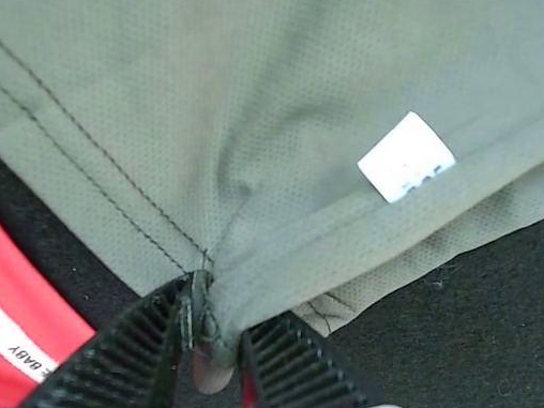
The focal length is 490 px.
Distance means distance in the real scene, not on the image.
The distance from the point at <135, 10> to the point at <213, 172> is 4.8 centimetres.
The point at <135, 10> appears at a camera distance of 12.8 centimetres.
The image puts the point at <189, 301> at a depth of 13.3 centimetres.
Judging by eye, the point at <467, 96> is 14.7 centimetres from the camera.
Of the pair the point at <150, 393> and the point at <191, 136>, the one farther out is the point at <191, 136>.
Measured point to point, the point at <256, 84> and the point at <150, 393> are 8.5 centimetres apart.
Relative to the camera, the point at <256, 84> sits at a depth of 13.7 centimetres.
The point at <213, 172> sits 14.2 centimetres from the camera.
